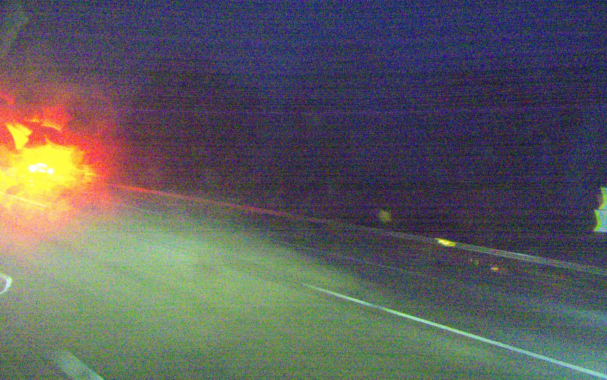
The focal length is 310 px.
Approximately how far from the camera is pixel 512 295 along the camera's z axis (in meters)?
7.47

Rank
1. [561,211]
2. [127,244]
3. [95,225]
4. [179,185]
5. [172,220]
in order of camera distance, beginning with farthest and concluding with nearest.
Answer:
[179,185], [561,211], [172,220], [95,225], [127,244]

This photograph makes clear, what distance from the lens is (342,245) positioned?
493 inches

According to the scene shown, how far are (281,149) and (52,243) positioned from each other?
26673mm

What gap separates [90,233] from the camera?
7.74 m

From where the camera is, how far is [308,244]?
1130 centimetres

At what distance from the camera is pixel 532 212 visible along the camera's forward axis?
76.5ft

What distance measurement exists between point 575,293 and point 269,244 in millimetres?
9731

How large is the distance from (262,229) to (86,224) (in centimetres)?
710

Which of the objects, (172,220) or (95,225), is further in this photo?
(172,220)

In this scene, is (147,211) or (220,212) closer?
(147,211)

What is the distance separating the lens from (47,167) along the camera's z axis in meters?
33.2

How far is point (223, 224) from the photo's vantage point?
15.3m

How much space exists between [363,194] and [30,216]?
30031 mm

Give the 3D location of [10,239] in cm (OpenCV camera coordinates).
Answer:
(-585, 78, 620)

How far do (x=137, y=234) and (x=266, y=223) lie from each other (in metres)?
15.3

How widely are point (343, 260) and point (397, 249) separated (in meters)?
6.88

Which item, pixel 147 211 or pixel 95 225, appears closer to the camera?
pixel 95 225

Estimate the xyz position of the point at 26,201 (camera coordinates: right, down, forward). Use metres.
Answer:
(-11.12, 0.12, 12.44)

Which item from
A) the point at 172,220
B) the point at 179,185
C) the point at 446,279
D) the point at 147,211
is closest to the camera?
the point at 446,279

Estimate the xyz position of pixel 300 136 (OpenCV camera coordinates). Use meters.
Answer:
(-0.41, -5.10, 26.79)

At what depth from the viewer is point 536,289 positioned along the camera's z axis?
30.6ft

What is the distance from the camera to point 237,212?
25.4m
